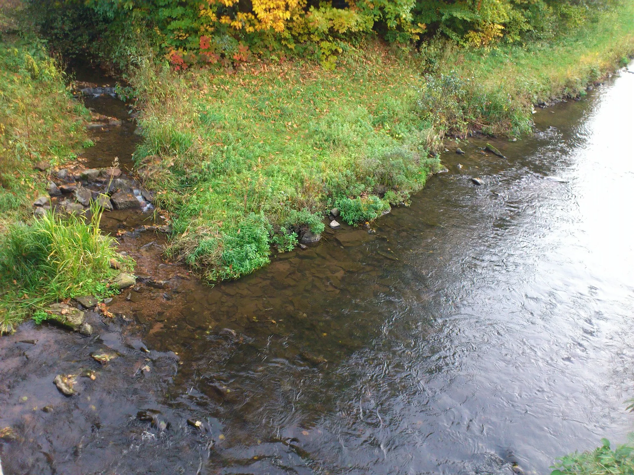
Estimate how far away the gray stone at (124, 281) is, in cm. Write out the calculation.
Opposite edges: (113, 280), (135, 280)
Physical size ~ 35.0 cm
Size in the image = 135 - 113 = 22 px
Focal length ~ 410 px
Distance = focal length * physical size / size in the image = 410 * 35.0 / 22 = 652.3 cm
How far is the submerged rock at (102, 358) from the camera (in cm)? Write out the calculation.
Opposite edges: (91, 353), (115, 357)
Physical size ~ 32.4 cm
Size in the image = sqrt((115 - 91)**2 + (357 - 353)**2) = 24 px
Distance = focal length * physical size / size in the image = 410 * 32.4 / 24 = 553.5 cm
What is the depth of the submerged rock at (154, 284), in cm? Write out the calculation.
Opposite edges: (146, 283), (165, 284)
Physical size ~ 31.9 cm
Size in the image = sqrt((165 - 146)**2 + (284 - 283)**2) = 19 px
Distance = focal length * physical size / size in the image = 410 * 31.9 / 19 = 688.4 cm
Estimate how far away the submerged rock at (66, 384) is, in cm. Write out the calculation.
Opposite edges: (53, 381), (76, 381)
Physical size ~ 26.8 cm
Size in the image = 76 - 53 = 23 px
Distance = focal length * physical size / size in the image = 410 * 26.8 / 23 = 477.7 cm
